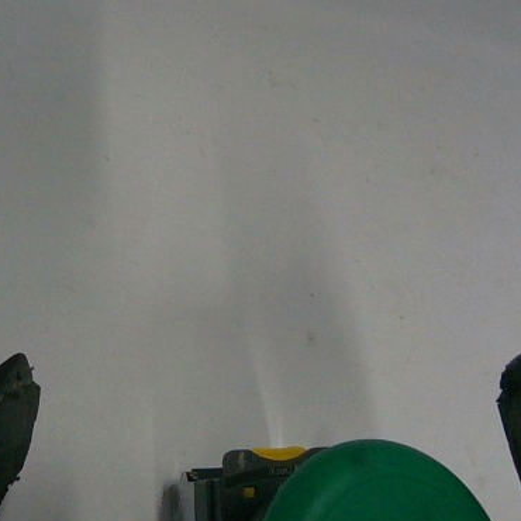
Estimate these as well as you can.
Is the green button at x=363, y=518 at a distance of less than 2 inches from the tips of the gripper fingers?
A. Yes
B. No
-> A.
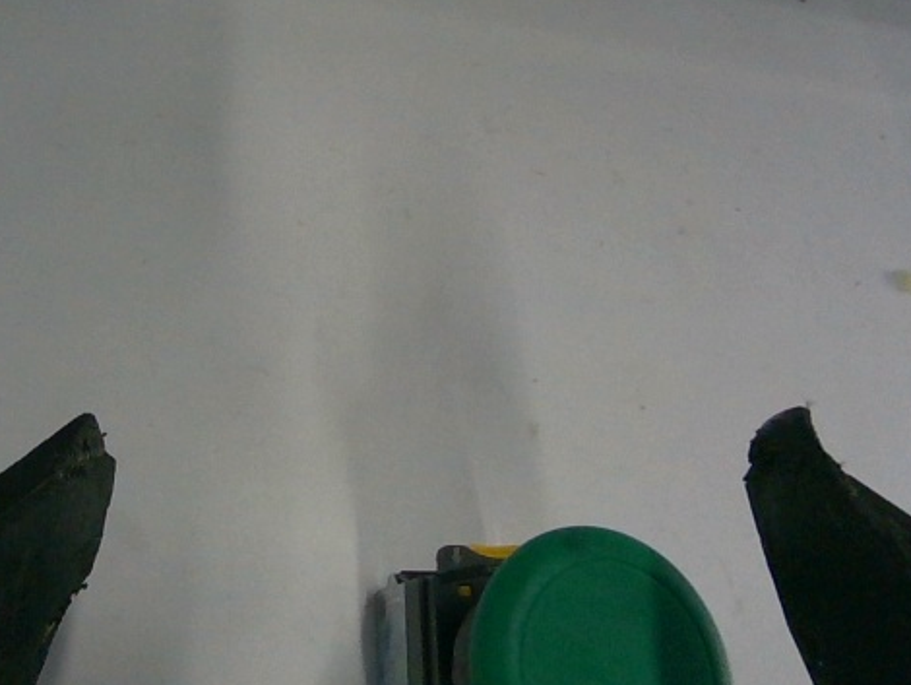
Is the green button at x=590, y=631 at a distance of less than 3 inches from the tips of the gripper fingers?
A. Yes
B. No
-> A.
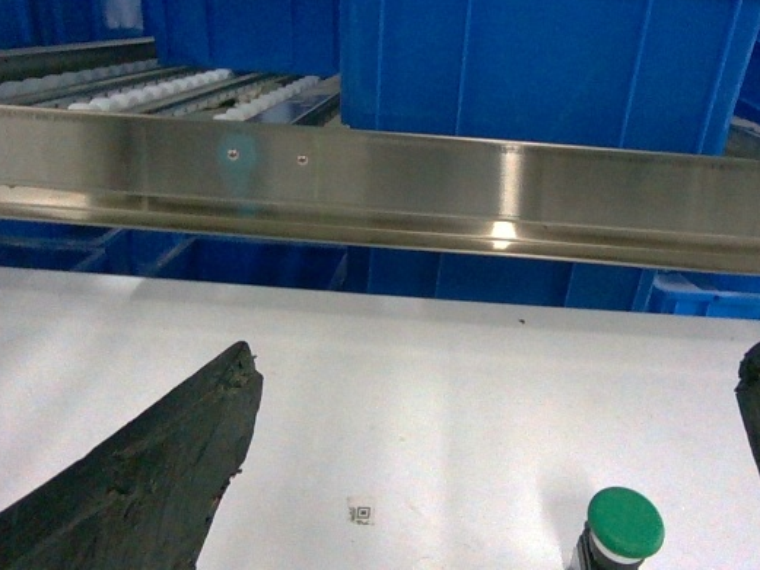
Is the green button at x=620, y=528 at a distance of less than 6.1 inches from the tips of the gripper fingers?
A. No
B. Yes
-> A.
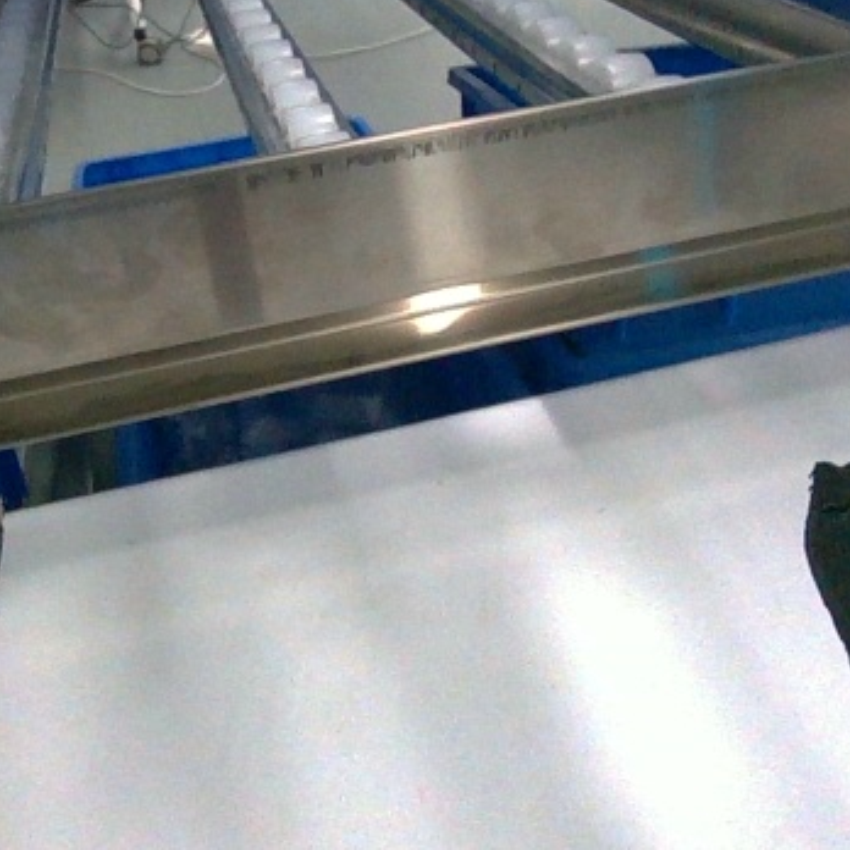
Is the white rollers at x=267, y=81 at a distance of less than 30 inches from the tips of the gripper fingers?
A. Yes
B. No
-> A.
